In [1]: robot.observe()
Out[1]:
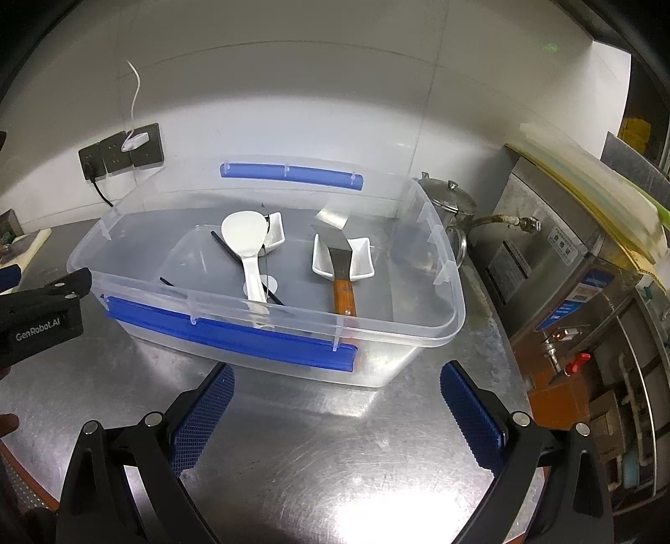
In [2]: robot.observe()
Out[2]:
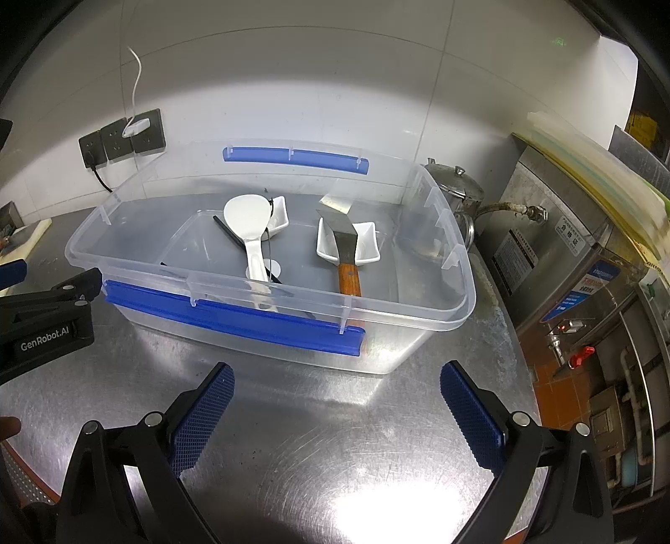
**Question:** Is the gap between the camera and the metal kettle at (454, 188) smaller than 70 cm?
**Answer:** yes

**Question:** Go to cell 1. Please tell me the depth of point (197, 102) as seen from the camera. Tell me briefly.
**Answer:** 30.5 cm or so.

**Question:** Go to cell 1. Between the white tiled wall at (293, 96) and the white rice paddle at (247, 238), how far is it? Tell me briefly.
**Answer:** Approximately 24.8 cm.

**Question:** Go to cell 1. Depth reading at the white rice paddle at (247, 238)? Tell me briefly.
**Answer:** 32.7 cm, roughly.

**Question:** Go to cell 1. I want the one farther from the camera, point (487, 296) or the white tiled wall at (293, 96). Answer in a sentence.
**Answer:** My answer is point (487, 296).

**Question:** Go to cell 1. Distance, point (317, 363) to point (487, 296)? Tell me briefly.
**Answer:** Straight line: 34.9 cm.

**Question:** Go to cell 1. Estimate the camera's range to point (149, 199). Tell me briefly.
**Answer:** Roughly 28.6 cm from the viewpoint.

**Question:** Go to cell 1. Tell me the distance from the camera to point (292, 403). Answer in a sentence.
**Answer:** That's 24.3 cm.

